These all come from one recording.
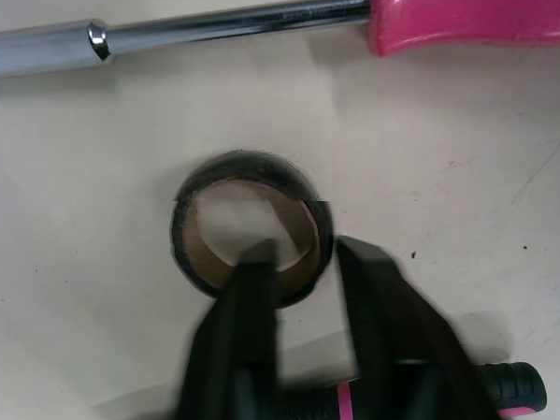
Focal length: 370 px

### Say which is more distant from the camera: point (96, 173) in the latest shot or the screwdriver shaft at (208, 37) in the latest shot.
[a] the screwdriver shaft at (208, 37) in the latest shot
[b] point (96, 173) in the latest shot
[b]

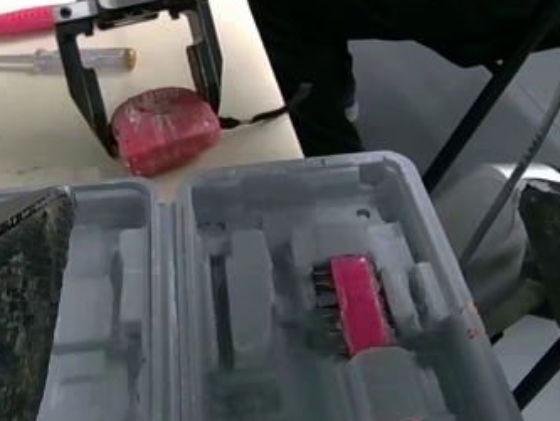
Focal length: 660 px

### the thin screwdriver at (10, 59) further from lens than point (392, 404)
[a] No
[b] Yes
[b]

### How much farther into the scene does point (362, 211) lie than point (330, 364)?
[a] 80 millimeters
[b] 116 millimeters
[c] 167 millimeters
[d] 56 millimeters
[d]

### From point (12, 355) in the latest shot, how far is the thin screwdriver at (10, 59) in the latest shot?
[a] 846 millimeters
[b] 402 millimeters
[b]

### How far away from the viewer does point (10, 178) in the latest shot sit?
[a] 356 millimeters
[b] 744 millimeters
[a]

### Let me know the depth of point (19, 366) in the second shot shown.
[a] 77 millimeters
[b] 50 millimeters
[a]

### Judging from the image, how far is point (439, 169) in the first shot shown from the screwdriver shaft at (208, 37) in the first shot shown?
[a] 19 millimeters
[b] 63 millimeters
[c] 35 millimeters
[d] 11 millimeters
[b]

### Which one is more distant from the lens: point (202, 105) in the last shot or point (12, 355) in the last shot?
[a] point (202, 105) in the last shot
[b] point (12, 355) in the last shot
[a]

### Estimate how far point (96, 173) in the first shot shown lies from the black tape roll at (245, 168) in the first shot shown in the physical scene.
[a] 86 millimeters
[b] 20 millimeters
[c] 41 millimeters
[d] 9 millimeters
[c]

